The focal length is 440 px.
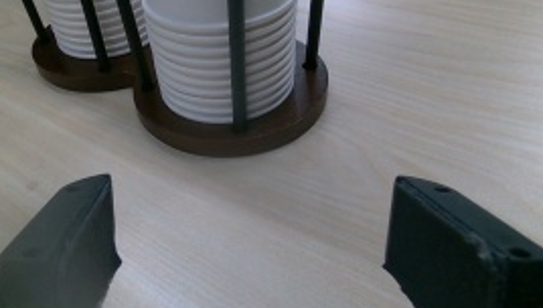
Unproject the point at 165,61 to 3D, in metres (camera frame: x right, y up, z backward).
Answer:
(-0.050, 0.043, -0.205)

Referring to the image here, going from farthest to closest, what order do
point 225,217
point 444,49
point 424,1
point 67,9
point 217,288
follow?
point 424,1 → point 444,49 → point 67,9 → point 225,217 → point 217,288

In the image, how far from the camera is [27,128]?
9.19 inches

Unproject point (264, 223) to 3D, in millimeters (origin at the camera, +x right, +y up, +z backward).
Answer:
(-4, -30, -187)

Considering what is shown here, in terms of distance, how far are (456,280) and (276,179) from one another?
0.421 feet

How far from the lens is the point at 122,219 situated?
18.8cm

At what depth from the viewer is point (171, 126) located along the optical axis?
8.46 inches

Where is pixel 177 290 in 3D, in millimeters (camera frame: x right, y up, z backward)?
(-36, -52, -163)

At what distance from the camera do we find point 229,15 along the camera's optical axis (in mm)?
174

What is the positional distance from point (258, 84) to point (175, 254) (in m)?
0.086

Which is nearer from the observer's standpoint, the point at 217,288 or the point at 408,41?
the point at 217,288

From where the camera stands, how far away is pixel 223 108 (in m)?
0.208

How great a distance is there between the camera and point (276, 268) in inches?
6.73

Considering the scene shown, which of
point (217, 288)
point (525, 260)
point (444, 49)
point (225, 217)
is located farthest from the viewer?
point (444, 49)

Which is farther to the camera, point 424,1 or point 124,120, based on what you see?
point 424,1

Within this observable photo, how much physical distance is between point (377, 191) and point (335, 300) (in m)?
0.058

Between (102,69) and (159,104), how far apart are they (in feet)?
0.176

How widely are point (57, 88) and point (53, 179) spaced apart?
82 mm

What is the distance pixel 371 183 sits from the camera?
20.4cm

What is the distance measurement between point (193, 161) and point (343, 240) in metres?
0.081

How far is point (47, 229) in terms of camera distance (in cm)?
7.1

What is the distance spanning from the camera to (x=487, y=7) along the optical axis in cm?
32.3

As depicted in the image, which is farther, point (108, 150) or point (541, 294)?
point (108, 150)
